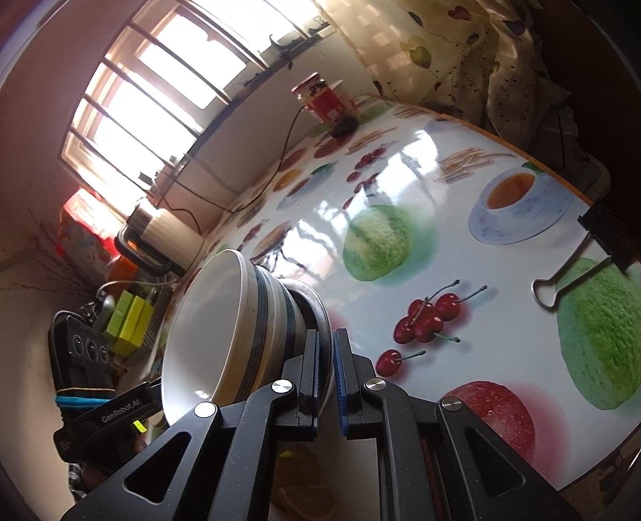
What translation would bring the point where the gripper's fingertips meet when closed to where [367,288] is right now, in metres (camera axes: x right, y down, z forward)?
(0.036, -0.024, 0.064)

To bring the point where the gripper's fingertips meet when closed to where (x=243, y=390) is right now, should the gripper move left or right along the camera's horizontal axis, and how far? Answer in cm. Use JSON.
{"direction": "left", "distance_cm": 3.3}

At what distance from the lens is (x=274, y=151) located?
640mm

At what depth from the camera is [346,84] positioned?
514 mm

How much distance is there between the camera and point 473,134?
0.194 meters

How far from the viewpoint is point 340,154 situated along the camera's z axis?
37.8 centimetres

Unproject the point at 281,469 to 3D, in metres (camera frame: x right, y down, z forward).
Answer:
(-0.029, 0.151, 0.143)

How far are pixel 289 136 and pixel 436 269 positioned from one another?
2.015ft

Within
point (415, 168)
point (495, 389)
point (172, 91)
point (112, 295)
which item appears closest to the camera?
point (495, 389)

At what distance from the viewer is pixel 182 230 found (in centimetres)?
57.8

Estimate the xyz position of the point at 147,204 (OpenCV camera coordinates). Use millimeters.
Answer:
(-458, -180, 518)

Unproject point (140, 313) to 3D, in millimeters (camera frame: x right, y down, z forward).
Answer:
(-541, 124, 594)

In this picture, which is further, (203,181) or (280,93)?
(203,181)

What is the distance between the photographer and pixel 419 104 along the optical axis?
419mm

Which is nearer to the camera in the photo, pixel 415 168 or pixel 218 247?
pixel 415 168

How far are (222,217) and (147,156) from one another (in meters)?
0.358

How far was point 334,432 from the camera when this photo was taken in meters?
0.140

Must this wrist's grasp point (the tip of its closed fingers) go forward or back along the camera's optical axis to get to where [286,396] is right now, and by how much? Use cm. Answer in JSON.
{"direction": "back", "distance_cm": 5.5}

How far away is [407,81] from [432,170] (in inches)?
14.21

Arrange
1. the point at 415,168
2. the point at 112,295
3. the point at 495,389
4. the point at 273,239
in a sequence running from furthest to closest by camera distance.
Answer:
the point at 112,295 > the point at 273,239 > the point at 415,168 > the point at 495,389

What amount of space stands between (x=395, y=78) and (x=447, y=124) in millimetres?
296

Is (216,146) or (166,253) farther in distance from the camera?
(216,146)

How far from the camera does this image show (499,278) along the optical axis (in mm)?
123

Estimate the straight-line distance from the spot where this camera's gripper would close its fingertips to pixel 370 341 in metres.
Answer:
0.051

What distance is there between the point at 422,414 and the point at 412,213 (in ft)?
0.573

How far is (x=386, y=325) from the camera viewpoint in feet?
0.538

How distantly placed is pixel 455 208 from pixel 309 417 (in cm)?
18.2
